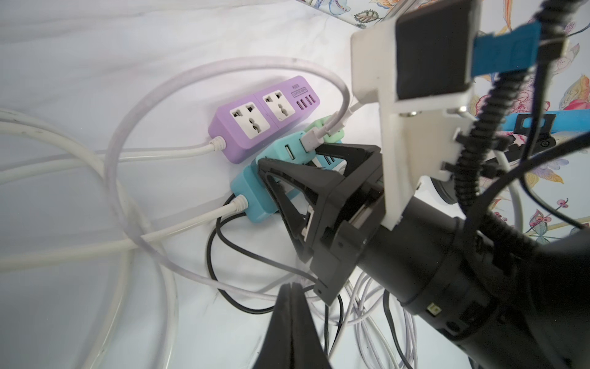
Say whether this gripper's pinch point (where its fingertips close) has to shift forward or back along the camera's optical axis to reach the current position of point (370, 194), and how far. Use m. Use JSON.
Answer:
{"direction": "forward", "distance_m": 0.022}

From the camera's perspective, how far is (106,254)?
0.459 feet

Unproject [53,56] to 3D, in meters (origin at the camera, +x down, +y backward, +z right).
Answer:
(-0.092, -0.165, -0.191)

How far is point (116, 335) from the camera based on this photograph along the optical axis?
13.1 cm

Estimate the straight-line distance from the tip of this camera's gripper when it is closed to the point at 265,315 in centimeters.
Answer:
11.1

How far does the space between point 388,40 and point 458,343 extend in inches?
5.12

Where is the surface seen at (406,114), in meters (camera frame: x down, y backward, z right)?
(-0.027, -0.090, 0.050)

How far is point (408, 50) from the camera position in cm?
7.4

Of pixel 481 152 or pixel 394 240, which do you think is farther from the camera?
pixel 394 240

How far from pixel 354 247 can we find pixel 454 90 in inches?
2.67

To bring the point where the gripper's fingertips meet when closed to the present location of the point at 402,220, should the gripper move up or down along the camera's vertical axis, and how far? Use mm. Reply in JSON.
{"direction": "up", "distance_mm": 30}

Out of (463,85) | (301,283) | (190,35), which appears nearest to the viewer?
(463,85)

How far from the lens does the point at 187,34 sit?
24.6 cm

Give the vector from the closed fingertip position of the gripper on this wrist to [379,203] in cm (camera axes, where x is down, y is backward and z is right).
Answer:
(-3.9, -1.4, 4.6)

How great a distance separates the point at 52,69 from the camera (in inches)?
6.36

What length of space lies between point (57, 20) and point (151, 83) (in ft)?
0.259

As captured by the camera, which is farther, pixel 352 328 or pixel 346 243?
pixel 352 328

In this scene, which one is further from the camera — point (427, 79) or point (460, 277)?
point (460, 277)

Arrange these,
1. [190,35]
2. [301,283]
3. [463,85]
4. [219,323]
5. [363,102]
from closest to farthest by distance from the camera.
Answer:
[463,85] < [363,102] < [219,323] < [301,283] < [190,35]

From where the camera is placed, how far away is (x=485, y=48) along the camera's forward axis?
7.0cm

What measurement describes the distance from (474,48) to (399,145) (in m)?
0.038

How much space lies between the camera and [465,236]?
94 millimetres

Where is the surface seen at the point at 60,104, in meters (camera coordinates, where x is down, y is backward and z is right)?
(-0.054, -0.156, -0.176)

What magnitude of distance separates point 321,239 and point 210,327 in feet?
0.387

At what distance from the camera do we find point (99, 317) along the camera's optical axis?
0.423 feet

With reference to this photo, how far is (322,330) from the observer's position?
207 millimetres

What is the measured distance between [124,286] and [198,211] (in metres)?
0.067
